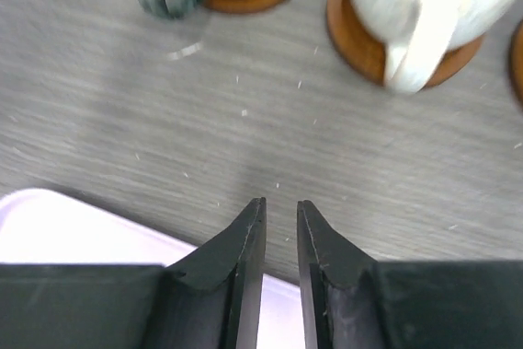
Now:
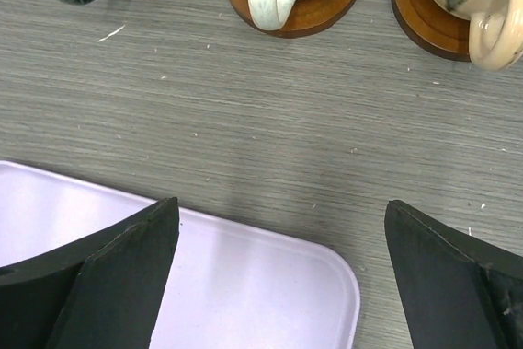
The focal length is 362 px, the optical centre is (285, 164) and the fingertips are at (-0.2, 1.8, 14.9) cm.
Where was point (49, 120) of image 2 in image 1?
[101, 142]
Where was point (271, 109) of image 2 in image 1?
[366, 168]
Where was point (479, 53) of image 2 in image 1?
out of view
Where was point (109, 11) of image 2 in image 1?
[186, 23]
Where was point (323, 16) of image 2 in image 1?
[435, 74]
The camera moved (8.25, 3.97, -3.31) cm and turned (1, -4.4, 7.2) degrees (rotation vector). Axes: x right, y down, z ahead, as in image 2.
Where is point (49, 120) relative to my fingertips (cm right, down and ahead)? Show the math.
In image 1: (101, 142)
Lens distortion: small
Corrected for the turn = (101, 142) rotated by (-1, 4.4, -7.2) degrees = (134, 170)
Shift in x = 134 - 49 = 85 px
Pixels from centre = 134 - 285 = -151 px
Depth = (focal length × move right - pixels from centre × move ahead) / shift = (362 × 8.25 - (-151) × (-3.31)) / 85 = (2986.5 - 499.81) / 85 = 2486.69 / 85 = 29.3 cm
Right of the camera ≈ -19.4 cm
Down from the camera ≈ -3.6 cm
Offset = (right, down, depth) - fingertips = (-19.4, -3.6, 29.3) - (-0.2, 1.8, 14.9) = (-19.2, -5.4, 14.4) cm
Between the fingers? no
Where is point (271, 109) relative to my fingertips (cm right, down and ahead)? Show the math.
In image 1: (366, 168)
Lens distortion: small
Corrected for the turn = (366, 168) rotated by (-1, 4.4, -7.2) degrees = (396, 162)
Shift in x = 396 - 271 = 125 px
Pixels from centre = 396 - 285 = 111 px
Depth = (focal length × move right - pixels from centre × move ahead) / shift = (362 × 8.25 - 111 × (-3.31)) / 125 = (2986.5 - (-367.41)) / 125 = 3353.91 / 125 = 26.8 cm
Right of the camera = (x - centre x) × depth / focal length = (271 - 285) × 26.8 / 362 = -1.0 cm
Down from the camera = (y - centre y) × depth / focal length = (109 - 164) × 26.8 / 362 = -4.1 cm
Offset = (right, down, depth) - fingertips = (-1.0, -4.1, 26.8) - (-0.2, 1.8, 14.9) = (-0.8, -5.9, 11.9) cm
Between the fingers? no
